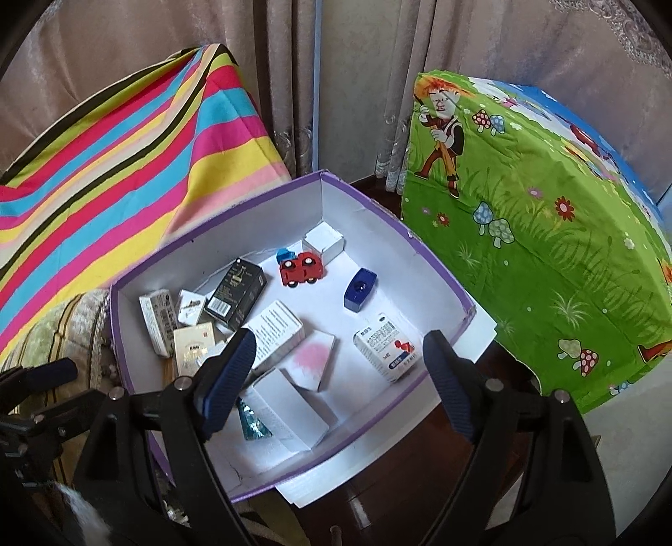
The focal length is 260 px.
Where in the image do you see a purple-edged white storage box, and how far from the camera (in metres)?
(437, 268), 0.240 metres

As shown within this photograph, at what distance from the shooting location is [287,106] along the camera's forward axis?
1.961 ft

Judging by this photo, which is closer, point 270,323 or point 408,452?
point 270,323

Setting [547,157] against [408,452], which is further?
[408,452]

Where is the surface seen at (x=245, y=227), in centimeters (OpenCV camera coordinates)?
(-11.2, -4.0, 29.0)

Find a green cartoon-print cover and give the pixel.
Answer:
(546,234)

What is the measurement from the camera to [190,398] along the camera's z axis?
0.216ft

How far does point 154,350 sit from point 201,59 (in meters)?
0.588

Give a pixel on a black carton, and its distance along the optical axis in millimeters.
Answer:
(235,293), 283 millimeters

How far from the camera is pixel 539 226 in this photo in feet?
1.073

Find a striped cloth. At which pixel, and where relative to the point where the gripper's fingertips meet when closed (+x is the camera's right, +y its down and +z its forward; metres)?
[126,176], offset (-0.366, -0.182, 0.182)

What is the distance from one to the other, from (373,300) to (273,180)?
19.5cm

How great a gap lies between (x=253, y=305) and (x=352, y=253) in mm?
151

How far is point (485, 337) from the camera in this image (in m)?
0.296

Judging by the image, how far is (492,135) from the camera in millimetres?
333

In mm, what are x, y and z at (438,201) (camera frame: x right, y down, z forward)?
(211, -130, 519)

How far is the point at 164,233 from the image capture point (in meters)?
0.227

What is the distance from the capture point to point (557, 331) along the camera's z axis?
356 mm

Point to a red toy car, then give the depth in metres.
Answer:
(300, 268), 0.320 metres

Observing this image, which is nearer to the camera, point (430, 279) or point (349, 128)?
point (430, 279)

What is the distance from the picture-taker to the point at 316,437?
0.200 m

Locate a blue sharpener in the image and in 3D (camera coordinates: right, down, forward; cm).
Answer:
(359, 289), at (2.4, 3.4, 31.6)

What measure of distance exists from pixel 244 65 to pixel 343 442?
28.44 inches
